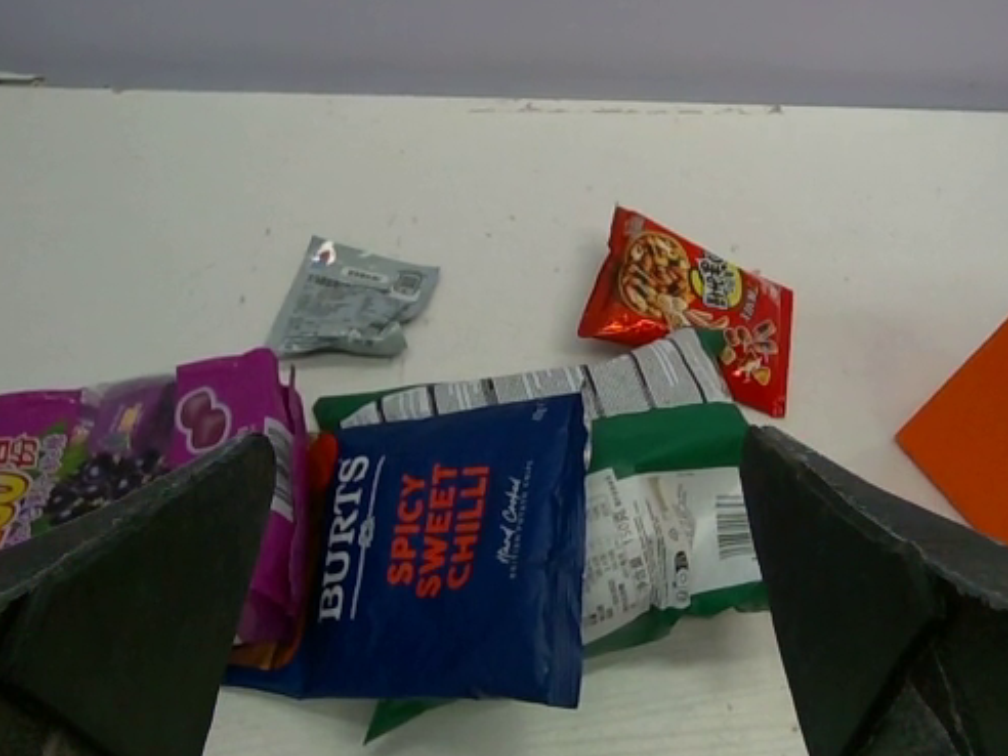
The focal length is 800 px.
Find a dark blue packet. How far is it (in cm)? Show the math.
Position in the image: (449, 570)
Edge pixels: (403, 695), (410, 423)
Span in pixels = √((410 - 403)² + (695 - 423)²) = 272 px
Real span ≈ 12.6 cm
Depth = focal length × real span / span in pixels = 800 × 12.6 / 272 = 37.1 cm
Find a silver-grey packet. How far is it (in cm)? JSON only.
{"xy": [349, 302], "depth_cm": 50.6}
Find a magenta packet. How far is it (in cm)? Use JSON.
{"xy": [44, 457], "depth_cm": 36.8}
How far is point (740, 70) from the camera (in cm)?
73.7
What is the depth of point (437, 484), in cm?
37.1
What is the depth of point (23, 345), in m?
0.468
